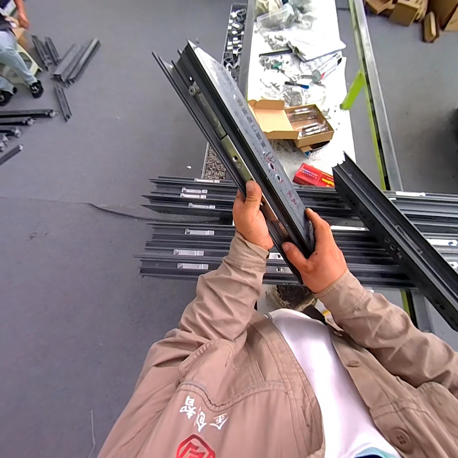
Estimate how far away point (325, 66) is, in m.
1.253
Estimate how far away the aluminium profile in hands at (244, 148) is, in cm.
36.0
